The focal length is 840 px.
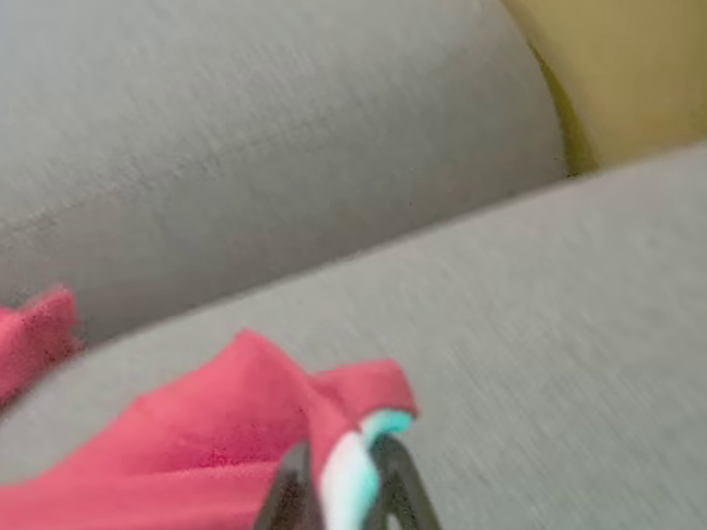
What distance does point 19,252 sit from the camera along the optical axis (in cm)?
37.5

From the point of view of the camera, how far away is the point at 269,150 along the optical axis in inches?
15.72

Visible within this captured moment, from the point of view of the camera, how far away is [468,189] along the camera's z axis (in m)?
0.435

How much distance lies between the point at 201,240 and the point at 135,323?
49 millimetres

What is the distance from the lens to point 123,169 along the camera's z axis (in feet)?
1.272

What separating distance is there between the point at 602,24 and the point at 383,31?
0.355 feet

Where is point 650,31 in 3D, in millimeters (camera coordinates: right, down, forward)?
(137, -107, 412)

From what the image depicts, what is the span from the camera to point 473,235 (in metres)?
0.286

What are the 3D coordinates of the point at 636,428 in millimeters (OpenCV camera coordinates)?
(69, 40, 202)

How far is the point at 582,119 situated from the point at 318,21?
0.152m

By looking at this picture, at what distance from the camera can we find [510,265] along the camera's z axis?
0.865ft

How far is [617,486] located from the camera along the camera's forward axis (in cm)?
18.9

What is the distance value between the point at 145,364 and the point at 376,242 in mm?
173

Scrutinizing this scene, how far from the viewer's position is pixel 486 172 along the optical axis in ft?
1.444

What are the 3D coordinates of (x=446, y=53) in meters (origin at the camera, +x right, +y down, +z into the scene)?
(0.045, -0.102, 0.433)

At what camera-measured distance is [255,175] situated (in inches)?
15.66
